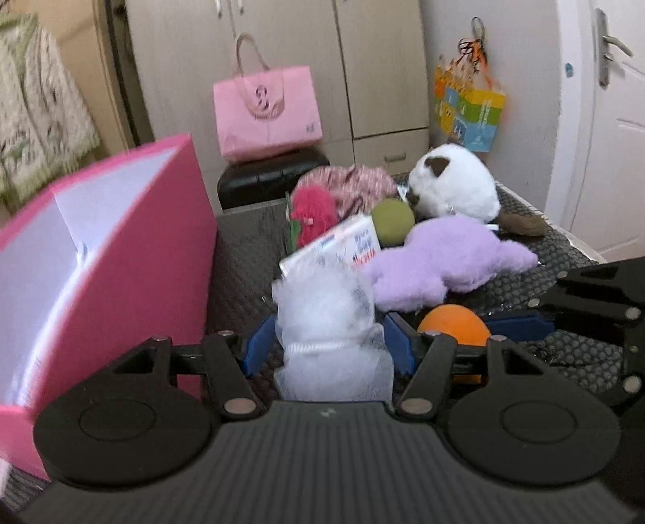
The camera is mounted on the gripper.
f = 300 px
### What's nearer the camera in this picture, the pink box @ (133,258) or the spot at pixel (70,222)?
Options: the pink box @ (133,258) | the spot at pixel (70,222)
the pink box @ (133,258)

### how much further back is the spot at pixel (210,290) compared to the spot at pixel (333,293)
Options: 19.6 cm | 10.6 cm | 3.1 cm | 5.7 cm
10.6 cm

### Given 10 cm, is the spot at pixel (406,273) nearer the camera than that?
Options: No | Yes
No

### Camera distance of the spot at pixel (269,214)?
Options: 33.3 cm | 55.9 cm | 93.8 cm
33.3 cm

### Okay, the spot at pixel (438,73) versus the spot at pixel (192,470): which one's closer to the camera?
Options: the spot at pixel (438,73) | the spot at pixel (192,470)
the spot at pixel (192,470)

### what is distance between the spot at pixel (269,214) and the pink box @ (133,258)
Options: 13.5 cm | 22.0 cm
22.0 cm

